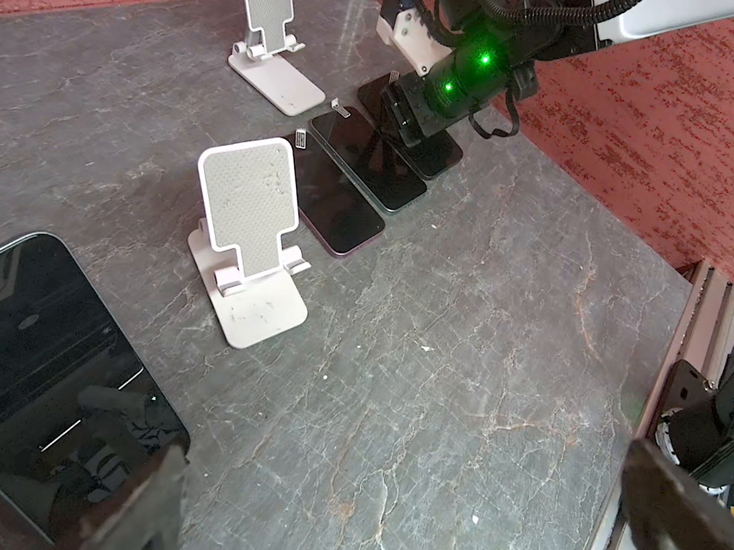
Q: Need the left-right offset of the large phone at x=4, y=352 wrt the fingertips. Use inches. Reply in plain English.
A: The sideways correction needed to align the end effector with the large phone at x=4, y=352 is 6.8 inches to the left.
Q: With 1 inch more along my pointing direction, would I still be short of the large phone at x=4, y=352?
A: Yes.
